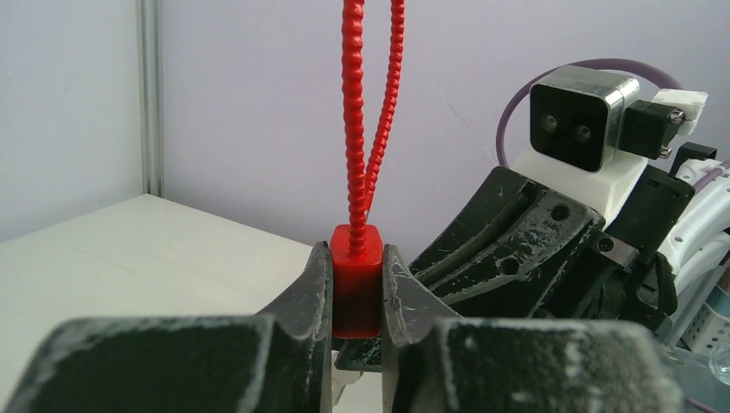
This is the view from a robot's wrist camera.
Out of the surface at (x=289, y=52) and the surface at (x=584, y=166), the one further from the camera is the surface at (x=289, y=52).
The surface at (x=689, y=261) is at a depth of 34 cm.
The Euclidean distance from the surface at (x=689, y=261) to the surface at (x=286, y=107) measures 61 cm.
The actual distance between the surface at (x=584, y=166) and the surface at (x=83, y=144) is close to 76 cm.
